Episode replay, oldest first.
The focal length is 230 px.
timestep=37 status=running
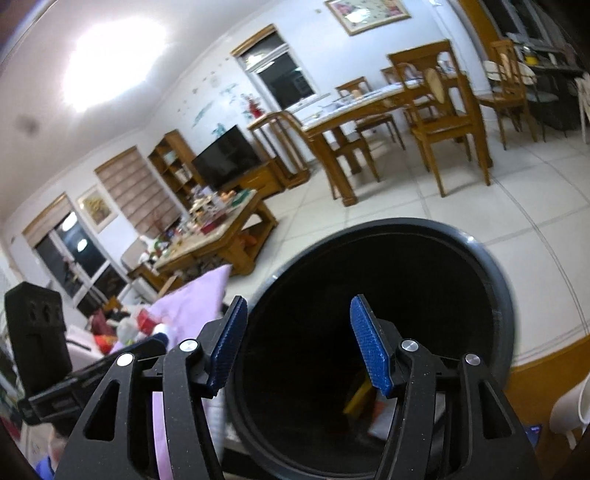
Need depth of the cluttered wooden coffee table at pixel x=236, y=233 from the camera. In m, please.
1.87 metres

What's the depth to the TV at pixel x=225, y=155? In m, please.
3.32 metres

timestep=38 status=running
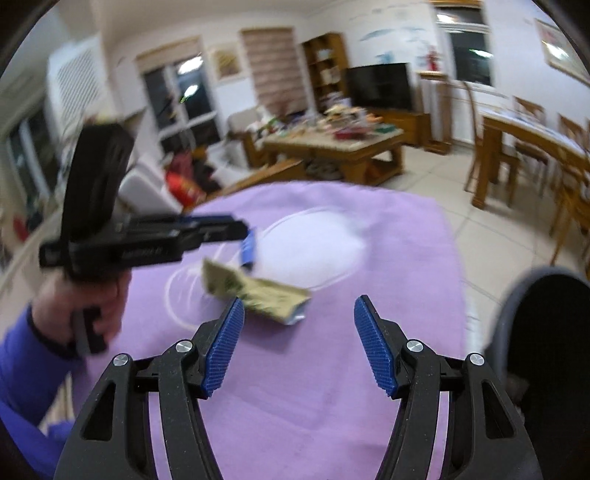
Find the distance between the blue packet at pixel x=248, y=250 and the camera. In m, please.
0.31 metres

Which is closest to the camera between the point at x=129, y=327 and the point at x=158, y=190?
the point at x=129, y=327

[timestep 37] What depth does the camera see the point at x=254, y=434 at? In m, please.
0.14 metres

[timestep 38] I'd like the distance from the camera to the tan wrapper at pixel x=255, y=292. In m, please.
0.22 metres

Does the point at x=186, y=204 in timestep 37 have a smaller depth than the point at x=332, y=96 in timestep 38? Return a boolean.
false

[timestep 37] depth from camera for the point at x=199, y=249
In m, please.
1.85 metres

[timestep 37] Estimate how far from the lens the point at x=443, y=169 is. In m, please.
1.57 metres

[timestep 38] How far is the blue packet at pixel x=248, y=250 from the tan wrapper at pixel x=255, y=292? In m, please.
0.10 metres

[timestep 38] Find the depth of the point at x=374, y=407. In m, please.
0.12 metres

